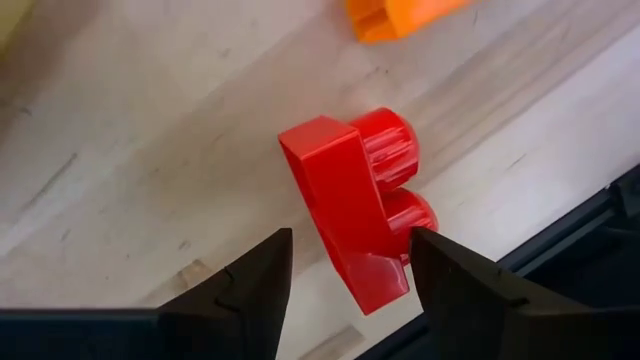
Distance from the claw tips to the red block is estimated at 2.1 centimeters.
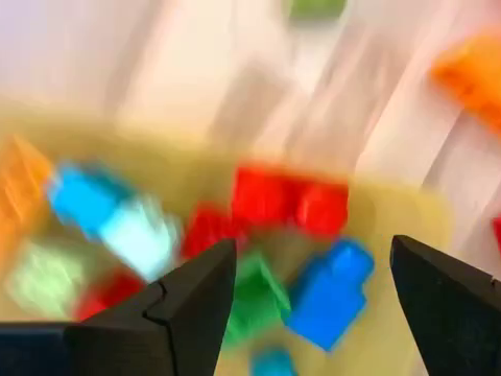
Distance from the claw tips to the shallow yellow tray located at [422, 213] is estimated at 13.0 centimeters.
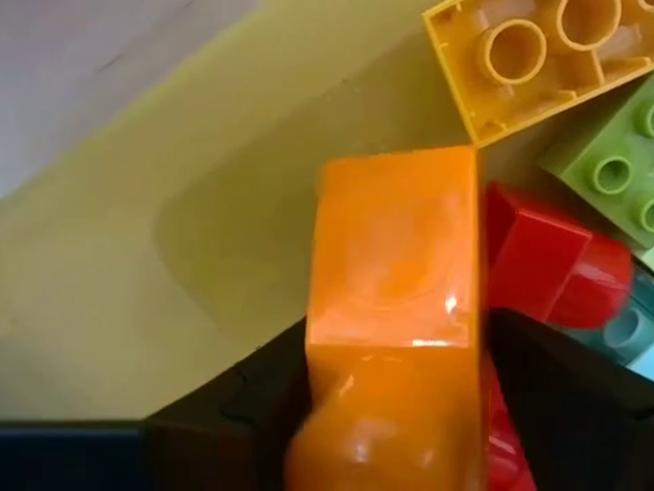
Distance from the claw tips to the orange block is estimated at 3.6 centimeters.
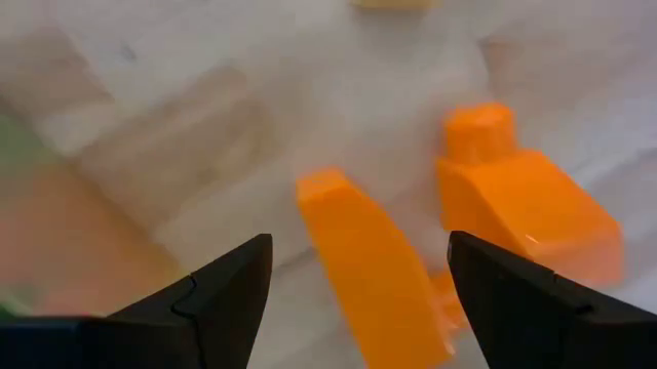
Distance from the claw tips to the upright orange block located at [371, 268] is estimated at 1.9 centimeters.
